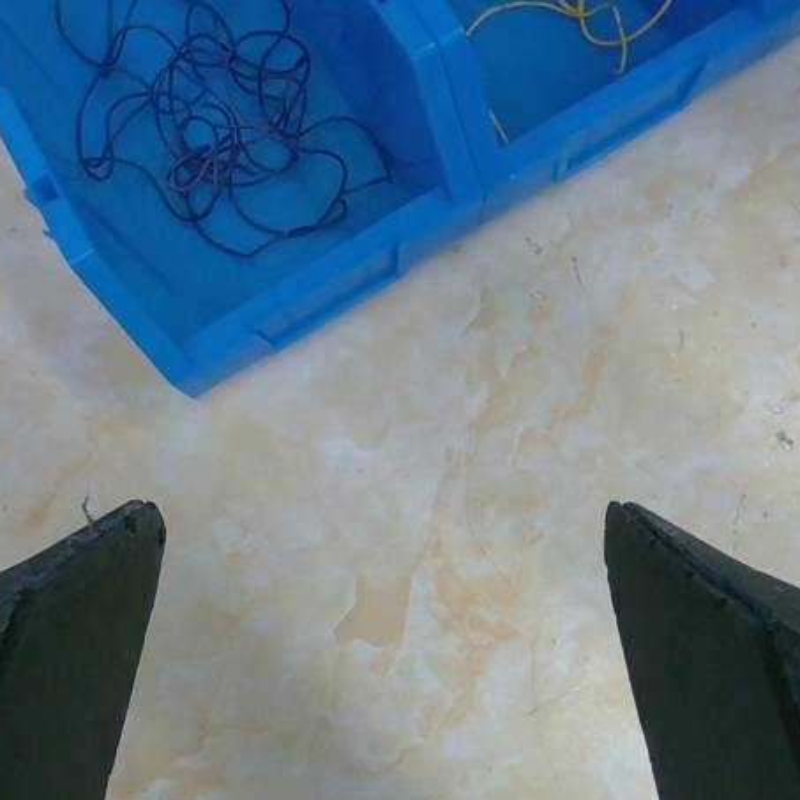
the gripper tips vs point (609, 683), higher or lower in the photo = higher
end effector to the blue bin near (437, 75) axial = 0.192 metres
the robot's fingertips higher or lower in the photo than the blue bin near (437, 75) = lower
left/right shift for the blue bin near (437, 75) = 0.020 metres to the right
